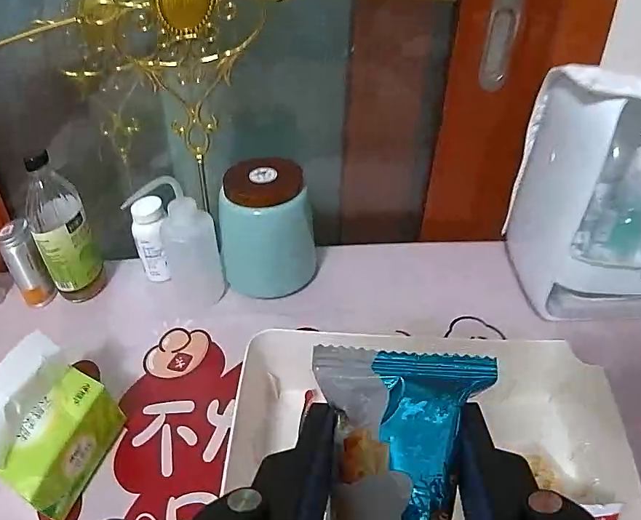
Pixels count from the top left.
Question: Can you see whether the blue snack packet at [427, 466] or the white tray at [600, 393] is farther from the camera?
Answer: Out of the blue snack packet at [427, 466] and the white tray at [600, 393], the one further from the camera is the white tray.

Question: Estimate the camera's range to the tissue box at [49, 441].
Answer: In camera coordinates, the tissue box at [49, 441] has a depth of 31.1cm.

Question: quick check: pixel [486, 284] or pixel [538, 129] closer to cam?
Answer: Looking at pixel [486, 284] and pixel [538, 129], the camera sits closer to pixel [538, 129].

Question: Depth-wise, which is further back, pixel [423, 174] or pixel [239, 437]?
Answer: Between pixel [423, 174] and pixel [239, 437], the more distant from the lens is pixel [423, 174].

Question: Depth reading at pixel [377, 200]?
Answer: The camera depth at pixel [377, 200] is 62.0cm.

Question: Which of pixel [419, 444] and pixel [38, 114] is at the greater distance from the camera?
Answer: Seen from the camera, of pixel [419, 444] and pixel [38, 114] the further one is pixel [38, 114].

